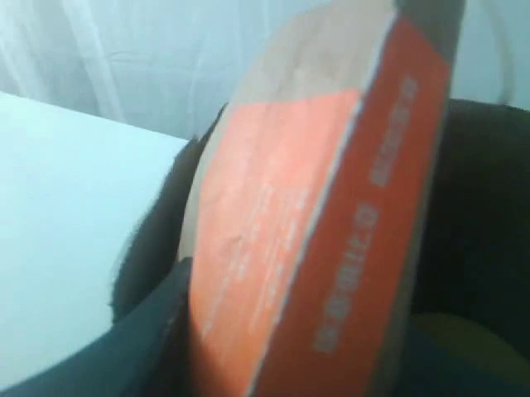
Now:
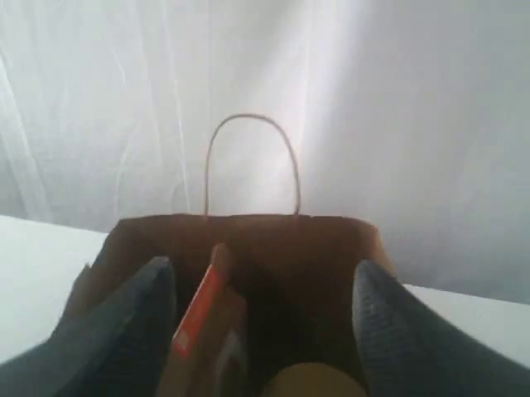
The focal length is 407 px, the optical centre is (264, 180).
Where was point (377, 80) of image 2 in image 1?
out of view
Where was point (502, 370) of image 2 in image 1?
on the gripper
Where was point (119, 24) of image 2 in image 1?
out of view
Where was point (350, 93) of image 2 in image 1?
out of view
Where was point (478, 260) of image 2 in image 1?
out of view
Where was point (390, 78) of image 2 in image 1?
out of view
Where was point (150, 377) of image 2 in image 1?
on the gripper
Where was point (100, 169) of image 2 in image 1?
[175, 77]
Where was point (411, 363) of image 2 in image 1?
on the gripper
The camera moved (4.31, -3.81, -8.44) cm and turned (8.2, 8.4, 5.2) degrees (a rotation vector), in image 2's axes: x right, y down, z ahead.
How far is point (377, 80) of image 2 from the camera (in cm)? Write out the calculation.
Match in image 1: out of view, so can't triangulate
Depth ≈ 55.5 cm
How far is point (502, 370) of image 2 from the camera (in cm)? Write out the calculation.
Match in image 1: it moves with the camera, so can't triangulate
Depth ≈ 6.7 cm
